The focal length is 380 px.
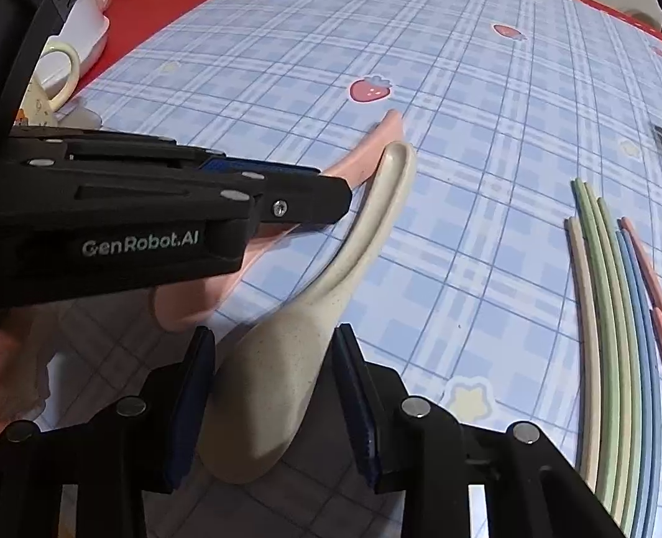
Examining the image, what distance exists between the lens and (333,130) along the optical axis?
0.191 meters

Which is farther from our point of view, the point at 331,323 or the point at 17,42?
the point at 331,323

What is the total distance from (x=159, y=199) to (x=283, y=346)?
61 millimetres

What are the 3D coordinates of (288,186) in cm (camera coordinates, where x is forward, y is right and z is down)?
(11.9, -1.3, -2.6)

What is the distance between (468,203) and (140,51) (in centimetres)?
30.9

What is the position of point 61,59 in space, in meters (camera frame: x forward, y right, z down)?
(0.202, -0.197, -0.157)

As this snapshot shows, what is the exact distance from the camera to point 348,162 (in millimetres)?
159

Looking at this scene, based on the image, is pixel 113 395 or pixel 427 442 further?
pixel 113 395

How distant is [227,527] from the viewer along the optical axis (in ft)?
0.333

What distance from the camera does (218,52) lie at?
0.253 meters

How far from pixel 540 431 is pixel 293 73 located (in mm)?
234

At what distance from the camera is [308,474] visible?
0.365 ft

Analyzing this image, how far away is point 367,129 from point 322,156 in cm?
3.0

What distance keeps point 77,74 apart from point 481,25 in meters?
0.320

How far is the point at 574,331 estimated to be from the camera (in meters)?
0.127

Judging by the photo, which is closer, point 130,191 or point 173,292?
point 130,191

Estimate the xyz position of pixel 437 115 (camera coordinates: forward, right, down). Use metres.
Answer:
(0.193, 0.061, -0.082)

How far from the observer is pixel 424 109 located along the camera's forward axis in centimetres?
19.6

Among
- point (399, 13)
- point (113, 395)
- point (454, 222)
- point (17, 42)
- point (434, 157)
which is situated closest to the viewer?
point (17, 42)

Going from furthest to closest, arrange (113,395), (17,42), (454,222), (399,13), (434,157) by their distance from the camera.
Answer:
1. (399,13)
2. (434,157)
3. (454,222)
4. (113,395)
5. (17,42)

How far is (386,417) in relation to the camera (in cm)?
8.0

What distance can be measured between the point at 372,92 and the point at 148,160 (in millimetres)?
140

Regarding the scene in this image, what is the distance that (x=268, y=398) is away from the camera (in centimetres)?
10.5
